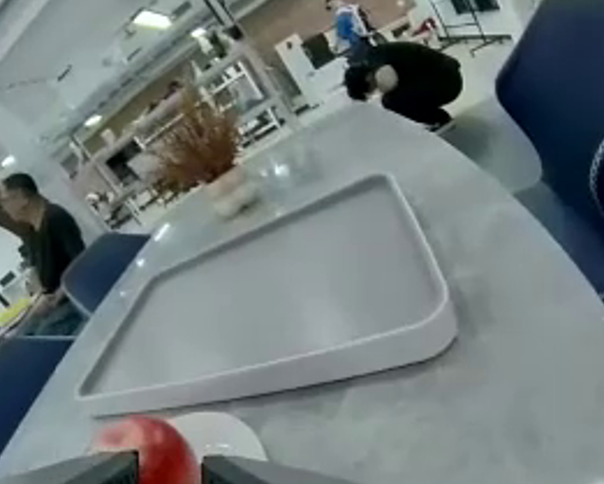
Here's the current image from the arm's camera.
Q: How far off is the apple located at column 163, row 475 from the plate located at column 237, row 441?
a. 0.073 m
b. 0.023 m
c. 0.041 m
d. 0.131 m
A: a.
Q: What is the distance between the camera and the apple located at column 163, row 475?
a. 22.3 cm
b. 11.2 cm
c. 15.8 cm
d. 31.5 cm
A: c.
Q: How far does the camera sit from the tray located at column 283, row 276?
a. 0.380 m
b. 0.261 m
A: a.
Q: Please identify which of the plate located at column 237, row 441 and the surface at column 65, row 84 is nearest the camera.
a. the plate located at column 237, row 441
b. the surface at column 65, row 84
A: a.
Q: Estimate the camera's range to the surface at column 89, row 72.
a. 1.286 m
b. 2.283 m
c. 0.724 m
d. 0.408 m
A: b.
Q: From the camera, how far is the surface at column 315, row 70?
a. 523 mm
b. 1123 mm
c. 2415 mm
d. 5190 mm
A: d.
